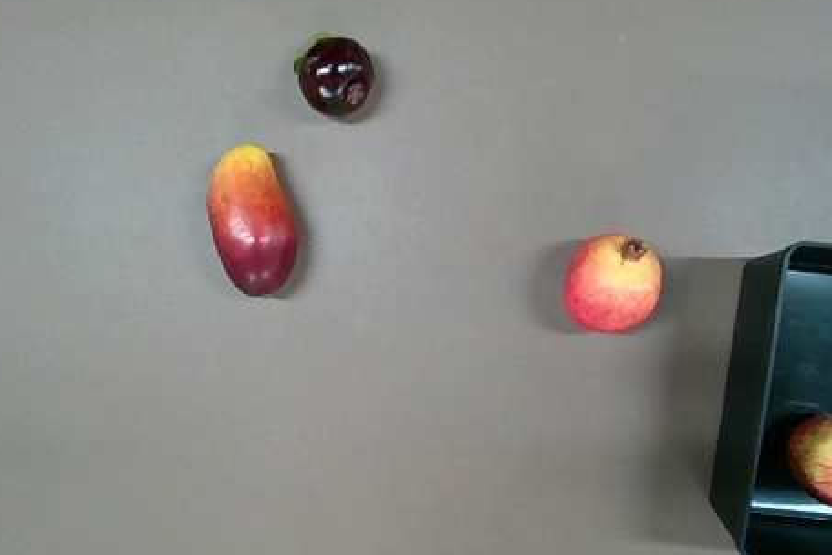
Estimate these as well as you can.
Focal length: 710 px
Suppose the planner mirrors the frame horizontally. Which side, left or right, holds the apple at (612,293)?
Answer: left
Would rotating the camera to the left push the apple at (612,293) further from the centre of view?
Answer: yes
